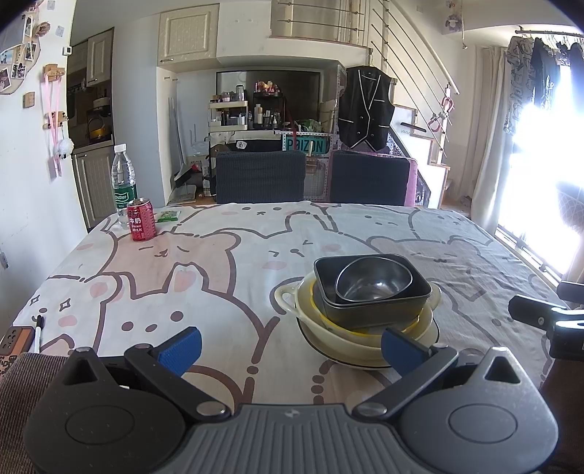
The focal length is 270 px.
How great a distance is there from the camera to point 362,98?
1844 millimetres

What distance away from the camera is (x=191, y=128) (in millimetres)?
2336

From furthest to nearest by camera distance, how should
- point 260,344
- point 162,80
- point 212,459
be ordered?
1. point 162,80
2. point 260,344
3. point 212,459

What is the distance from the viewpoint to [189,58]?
1.55m

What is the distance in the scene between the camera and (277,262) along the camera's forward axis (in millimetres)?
534

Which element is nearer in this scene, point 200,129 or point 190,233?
point 190,233

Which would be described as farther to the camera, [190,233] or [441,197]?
[441,197]

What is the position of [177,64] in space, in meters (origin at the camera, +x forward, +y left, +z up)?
(1.625, 0.925, 1.647)

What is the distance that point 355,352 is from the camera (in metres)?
0.29

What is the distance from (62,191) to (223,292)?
3.635ft

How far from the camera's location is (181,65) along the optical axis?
167.1 centimetres

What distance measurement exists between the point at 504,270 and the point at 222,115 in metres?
2.27

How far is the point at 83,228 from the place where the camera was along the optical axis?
108.9 centimetres

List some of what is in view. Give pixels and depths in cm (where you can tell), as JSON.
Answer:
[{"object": "red drink can", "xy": [141, 220], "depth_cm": 56.6}, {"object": "cream two-handled ceramic dish", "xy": [288, 297]}, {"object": "dark rectangular metal baking pan", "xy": [372, 307], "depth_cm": 28.7}, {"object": "bear-print tablecloth", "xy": [219, 263], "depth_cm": 52.5}, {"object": "round shiny steel bowl", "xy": [372, 282], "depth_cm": 37.0}, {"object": "dark-rimmed white plate", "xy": [326, 350], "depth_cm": 30.4}]

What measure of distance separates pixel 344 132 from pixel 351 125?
91mm

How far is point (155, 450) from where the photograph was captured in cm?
4.3

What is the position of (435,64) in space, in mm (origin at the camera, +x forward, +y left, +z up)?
(1738, -1336, 1873)

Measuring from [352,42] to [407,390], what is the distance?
98.34 inches
